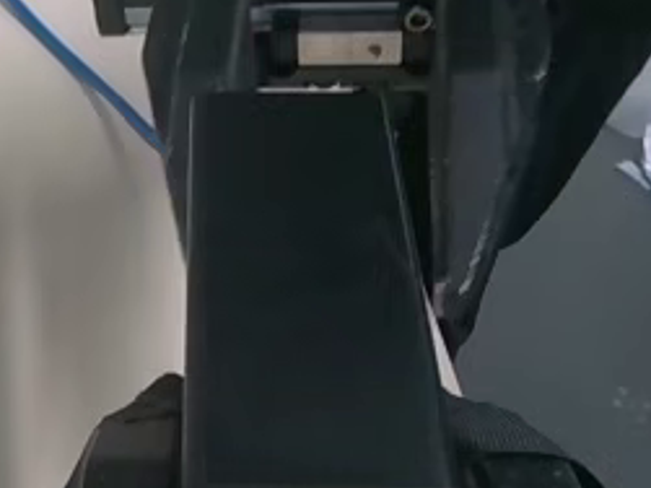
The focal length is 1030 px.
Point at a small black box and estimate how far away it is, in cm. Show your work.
Position in the image: (320, 481)
Endpoints: (185, 430), (442, 430)
Apparent size = 442 − 185 = 257 px
Actual size ≈ 1.8 cm
Depth = focal length × actual size / apparent size = 1030 × 1.8 / 257 = 7.2 cm
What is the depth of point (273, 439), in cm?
7.3
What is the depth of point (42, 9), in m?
0.417
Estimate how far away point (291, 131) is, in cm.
10.3
